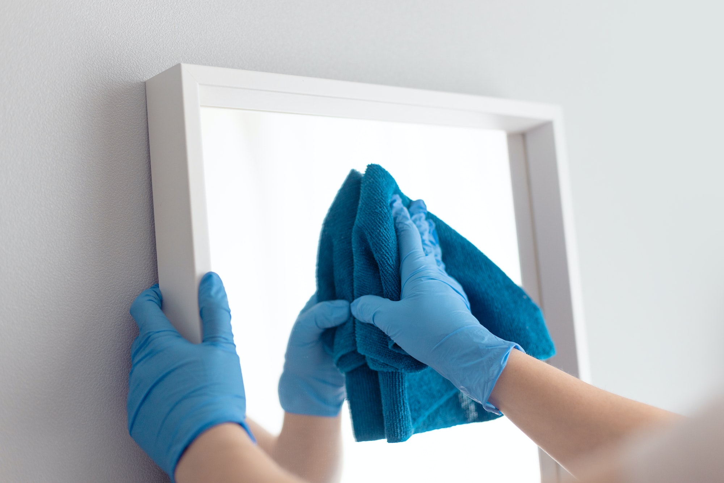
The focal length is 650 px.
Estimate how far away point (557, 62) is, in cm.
76.0
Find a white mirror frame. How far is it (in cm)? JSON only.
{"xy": [362, 104], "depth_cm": 59.8}
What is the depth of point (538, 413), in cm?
50.3
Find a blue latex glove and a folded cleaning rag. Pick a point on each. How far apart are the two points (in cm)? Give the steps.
Blue latex glove: at (435, 312), depth ≈ 54.2 cm
Folded cleaning rag: at (369, 349), depth ≈ 54.6 cm
Gap across the image ≈ 6.3 cm
Depth gap = 54.6 - 54.2 = 0.4 cm
Straight-line distance = √(gap across the image² + depth gap²) = √(6.3² + 0.4²) = 6.3 cm
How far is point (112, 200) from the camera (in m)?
0.506
